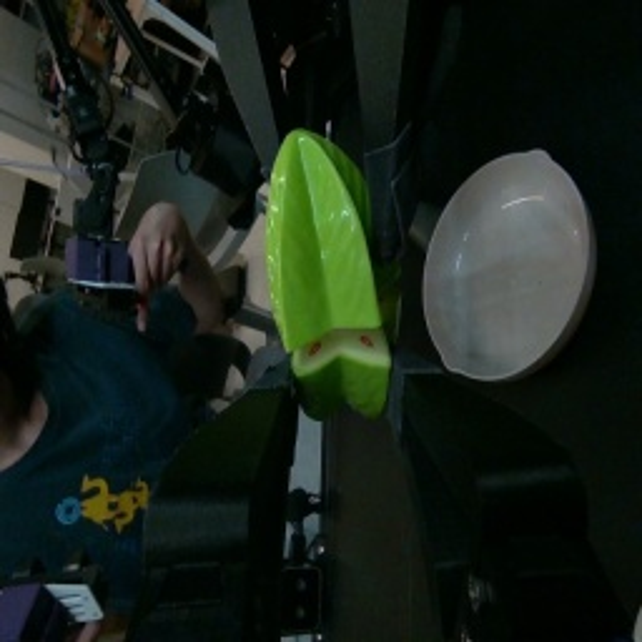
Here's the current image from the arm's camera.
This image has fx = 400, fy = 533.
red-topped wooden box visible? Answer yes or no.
No
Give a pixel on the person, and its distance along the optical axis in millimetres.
(101, 427), 679 mm
